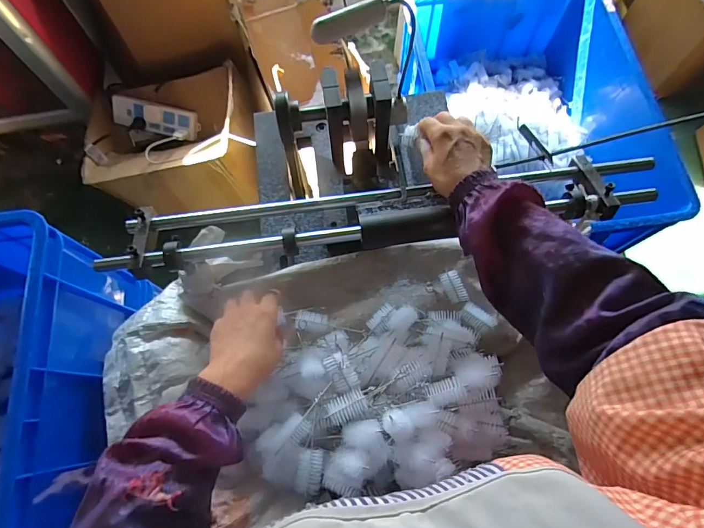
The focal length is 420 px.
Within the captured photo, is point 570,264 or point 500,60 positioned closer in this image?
point 570,264

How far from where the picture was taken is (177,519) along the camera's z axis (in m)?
0.319

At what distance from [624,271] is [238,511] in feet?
1.483

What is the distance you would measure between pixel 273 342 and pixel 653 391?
1.066ft

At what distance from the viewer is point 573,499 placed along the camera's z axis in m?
0.191

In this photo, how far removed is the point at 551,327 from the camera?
364 mm

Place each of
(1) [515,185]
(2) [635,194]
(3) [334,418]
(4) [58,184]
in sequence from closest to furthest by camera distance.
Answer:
(1) [515,185] < (3) [334,418] < (2) [635,194] < (4) [58,184]

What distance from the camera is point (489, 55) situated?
3.371ft

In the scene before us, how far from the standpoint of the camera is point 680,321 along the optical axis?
0.287 metres

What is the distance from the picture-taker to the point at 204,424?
1.132 feet

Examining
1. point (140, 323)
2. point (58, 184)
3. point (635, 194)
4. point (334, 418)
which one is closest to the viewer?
point (334, 418)

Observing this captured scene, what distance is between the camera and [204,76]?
113.4 cm

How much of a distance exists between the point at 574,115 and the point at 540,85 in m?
0.105

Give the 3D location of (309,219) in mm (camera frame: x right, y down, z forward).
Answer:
(-62, -65, 616)

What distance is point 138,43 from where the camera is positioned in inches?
45.16

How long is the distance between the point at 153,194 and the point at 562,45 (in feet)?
3.622

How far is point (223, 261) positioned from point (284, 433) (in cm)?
26.7

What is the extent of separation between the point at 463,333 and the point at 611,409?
24.2 cm

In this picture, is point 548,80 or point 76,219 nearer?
point 548,80

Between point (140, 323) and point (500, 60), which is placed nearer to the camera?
point (140, 323)

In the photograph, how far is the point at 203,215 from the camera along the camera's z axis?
0.528 meters

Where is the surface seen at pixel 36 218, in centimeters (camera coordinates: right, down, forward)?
(-38.2, -5.5, 50.4)

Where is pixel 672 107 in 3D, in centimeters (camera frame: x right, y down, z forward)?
(100.5, -49.1, 131.6)
